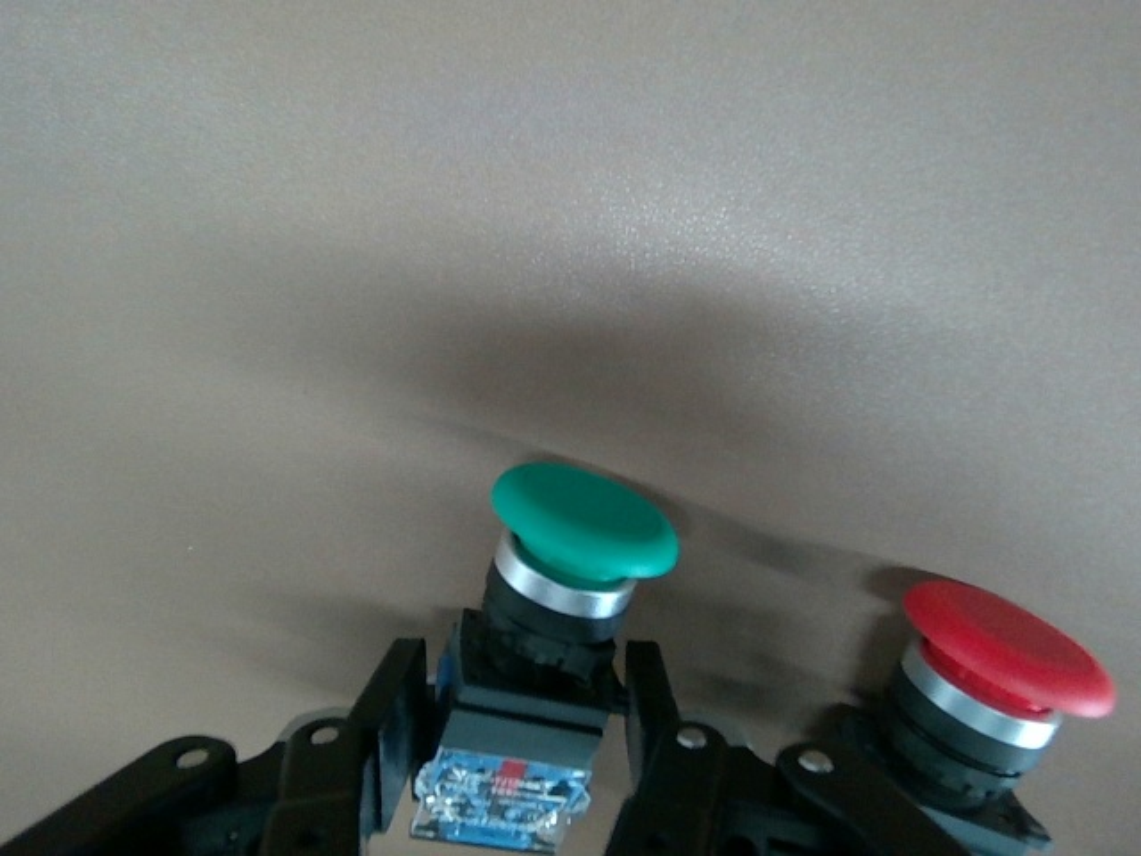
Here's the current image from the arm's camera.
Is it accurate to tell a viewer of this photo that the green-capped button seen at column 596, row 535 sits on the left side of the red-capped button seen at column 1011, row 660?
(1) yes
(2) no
(1)
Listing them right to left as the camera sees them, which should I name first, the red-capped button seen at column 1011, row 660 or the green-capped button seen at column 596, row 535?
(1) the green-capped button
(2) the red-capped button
(2)
